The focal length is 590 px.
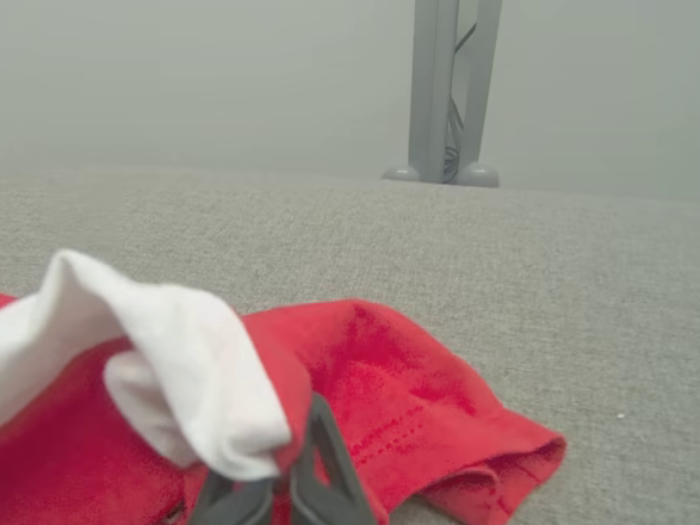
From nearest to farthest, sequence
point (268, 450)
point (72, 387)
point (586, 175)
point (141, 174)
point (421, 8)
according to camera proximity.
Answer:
point (268, 450)
point (72, 387)
point (141, 174)
point (421, 8)
point (586, 175)

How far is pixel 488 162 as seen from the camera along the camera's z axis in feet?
1.992

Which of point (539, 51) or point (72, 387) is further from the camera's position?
point (539, 51)

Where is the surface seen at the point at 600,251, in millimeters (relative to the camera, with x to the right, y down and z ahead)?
(99, -3, 253)

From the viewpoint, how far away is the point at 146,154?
662 mm

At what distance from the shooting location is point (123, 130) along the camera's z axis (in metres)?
0.654

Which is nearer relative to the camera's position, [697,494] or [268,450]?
[268,450]

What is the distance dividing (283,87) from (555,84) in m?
0.243

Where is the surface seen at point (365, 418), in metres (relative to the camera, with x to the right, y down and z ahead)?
(0.004, 0.037, 0.138)

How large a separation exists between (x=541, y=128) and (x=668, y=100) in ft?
0.321

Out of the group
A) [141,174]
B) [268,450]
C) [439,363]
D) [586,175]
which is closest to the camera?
[268,450]

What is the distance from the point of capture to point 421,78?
1.873ft

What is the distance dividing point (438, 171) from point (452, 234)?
361 millimetres

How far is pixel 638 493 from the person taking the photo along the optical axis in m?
0.151

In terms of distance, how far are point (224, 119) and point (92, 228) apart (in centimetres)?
37.7

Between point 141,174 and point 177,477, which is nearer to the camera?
point 177,477

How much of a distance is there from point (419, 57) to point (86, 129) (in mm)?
370

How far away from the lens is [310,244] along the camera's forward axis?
255 millimetres

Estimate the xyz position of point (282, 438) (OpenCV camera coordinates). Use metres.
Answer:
(-0.010, 0.025, 0.080)

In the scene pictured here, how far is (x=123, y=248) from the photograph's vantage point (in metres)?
0.251

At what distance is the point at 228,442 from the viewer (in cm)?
7.6

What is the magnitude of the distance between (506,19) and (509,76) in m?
0.047

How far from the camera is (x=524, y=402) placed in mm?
176
